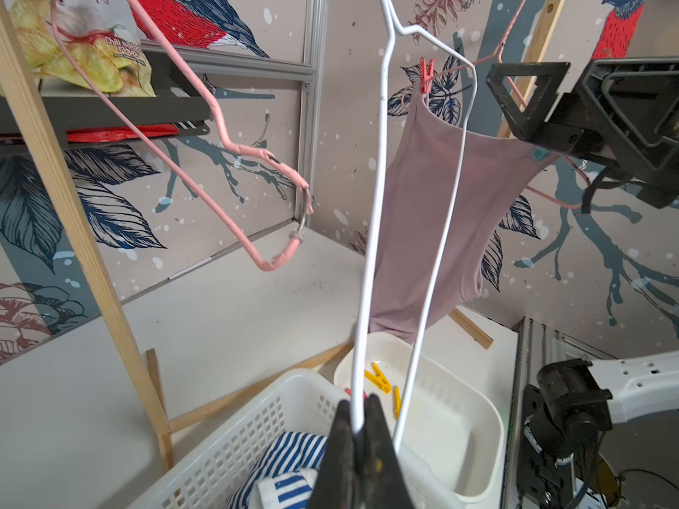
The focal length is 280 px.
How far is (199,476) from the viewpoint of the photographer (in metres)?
0.303

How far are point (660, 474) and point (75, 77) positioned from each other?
976 mm

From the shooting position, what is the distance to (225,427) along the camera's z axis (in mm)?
327

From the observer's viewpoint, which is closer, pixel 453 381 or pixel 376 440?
pixel 376 440

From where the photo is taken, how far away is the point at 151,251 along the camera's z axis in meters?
0.655

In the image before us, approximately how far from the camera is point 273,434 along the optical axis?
38.0cm

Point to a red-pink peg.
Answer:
[426, 75]

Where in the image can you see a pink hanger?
(556,201)

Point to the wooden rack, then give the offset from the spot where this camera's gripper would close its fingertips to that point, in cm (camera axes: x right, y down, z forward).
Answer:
(65, 197), offset (-20.3, -8.7, 12.0)

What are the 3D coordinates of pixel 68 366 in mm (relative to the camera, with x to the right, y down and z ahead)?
(-426, 165, 473)

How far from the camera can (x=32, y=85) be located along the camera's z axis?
0.604ft

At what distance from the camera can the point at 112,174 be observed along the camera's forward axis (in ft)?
1.801

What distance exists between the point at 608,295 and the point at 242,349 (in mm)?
777

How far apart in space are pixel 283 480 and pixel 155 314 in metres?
0.440

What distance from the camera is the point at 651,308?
1.872 ft

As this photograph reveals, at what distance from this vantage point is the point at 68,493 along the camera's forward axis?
35.2cm

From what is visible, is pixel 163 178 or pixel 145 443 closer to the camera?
pixel 145 443

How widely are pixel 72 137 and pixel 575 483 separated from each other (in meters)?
0.783

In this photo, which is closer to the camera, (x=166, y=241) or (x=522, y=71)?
(x=522, y=71)

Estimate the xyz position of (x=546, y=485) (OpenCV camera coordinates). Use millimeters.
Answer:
(297, 310, 403)
